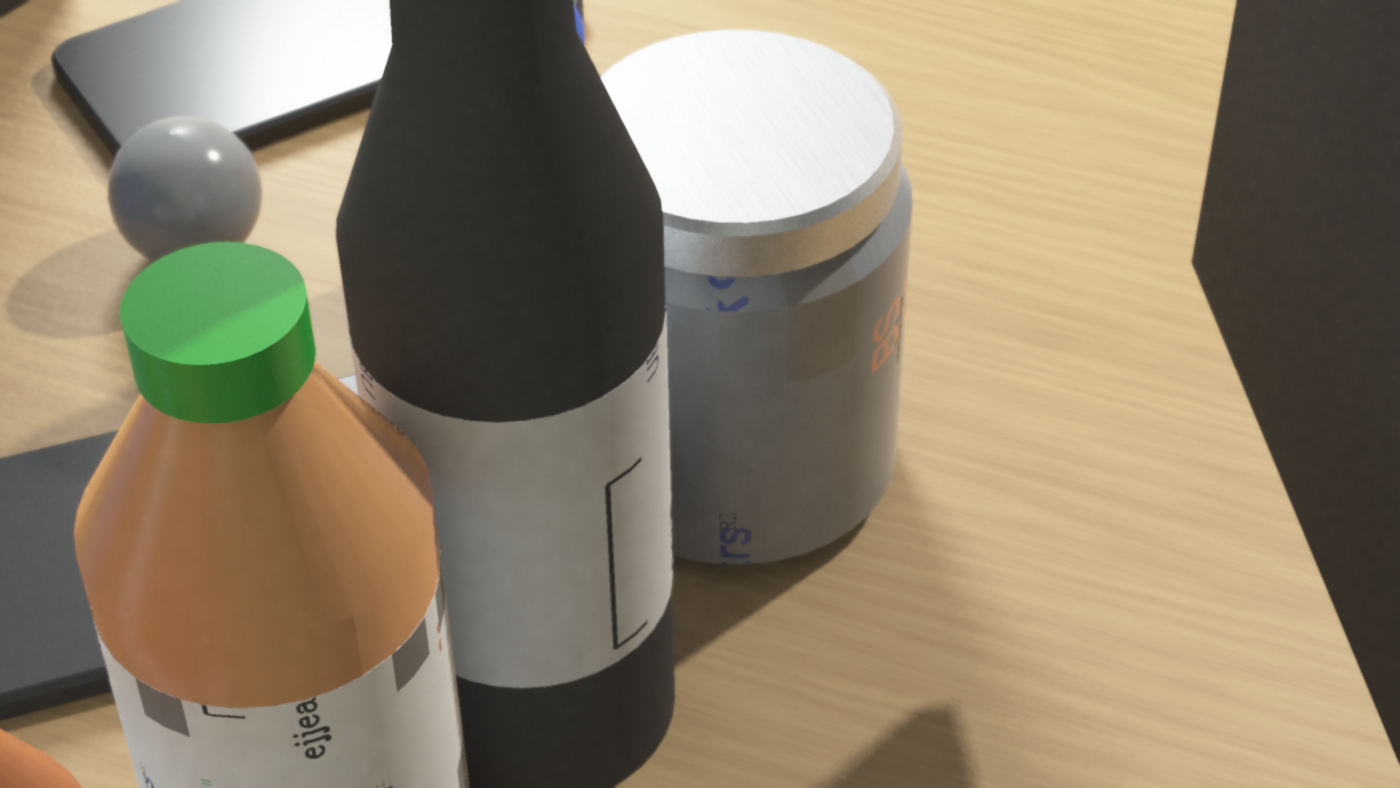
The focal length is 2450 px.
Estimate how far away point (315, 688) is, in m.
0.419
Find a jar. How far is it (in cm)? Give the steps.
Position in the image: (774, 285)
Edge pixels: (741, 31), (818, 547)
Size in the image = sqrt((818 - 741)^2 + (547 - 31)^2) = 522 px
True size ≈ 11.9 cm
Depth = focal length * true size / size in the image = 2450 * 11.9 / 522 = 55.9 cm
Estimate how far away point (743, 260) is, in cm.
50.4
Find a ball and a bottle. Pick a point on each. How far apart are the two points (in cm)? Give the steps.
Ball: at (183, 187), depth ≈ 62.2 cm
Bottle: at (263, 550), depth ≈ 40.4 cm
Gap in the image plane ≈ 9.8 cm
Depth gap = 62.2 - 40.4 = 21.8 cm
Straight-line distance = sqrt(gap in the image plane^2 + depth gap^2) = sqrt(9.8^2 + 21.8^2) = 23.9 cm
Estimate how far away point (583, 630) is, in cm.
48.6
